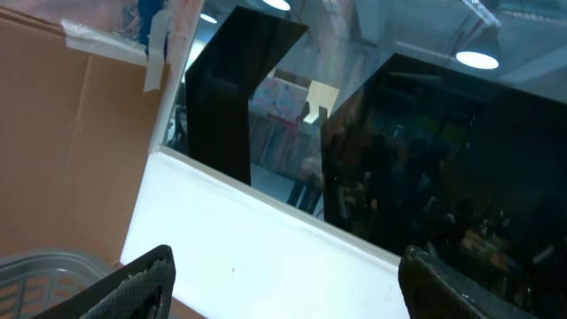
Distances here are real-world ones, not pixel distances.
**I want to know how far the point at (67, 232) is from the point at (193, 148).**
34.0 centimetres

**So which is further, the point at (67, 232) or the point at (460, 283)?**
The point at (67, 232)

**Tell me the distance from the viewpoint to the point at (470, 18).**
57.8 centimetres

